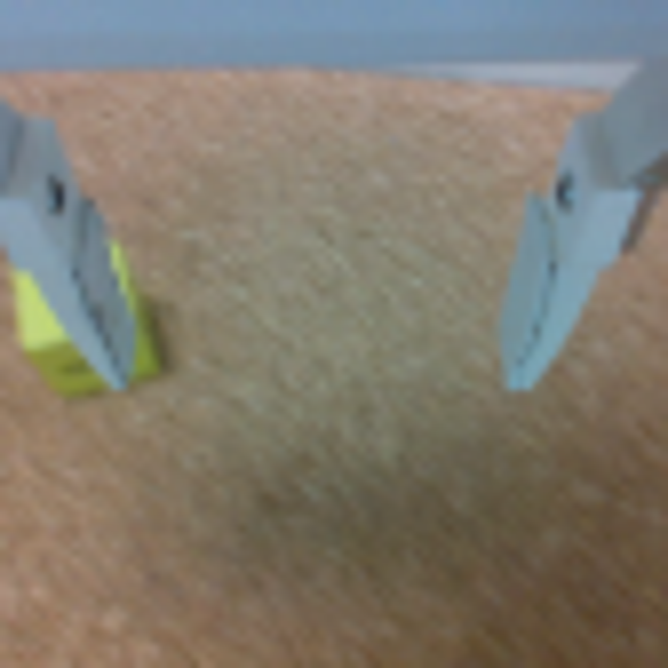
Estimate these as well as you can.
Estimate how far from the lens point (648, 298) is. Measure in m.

0.302 m

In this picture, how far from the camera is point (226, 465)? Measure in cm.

27.1 cm

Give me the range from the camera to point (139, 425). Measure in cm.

28.0 cm

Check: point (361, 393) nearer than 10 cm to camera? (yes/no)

no

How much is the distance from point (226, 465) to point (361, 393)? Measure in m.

0.051 m

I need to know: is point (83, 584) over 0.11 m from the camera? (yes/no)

yes

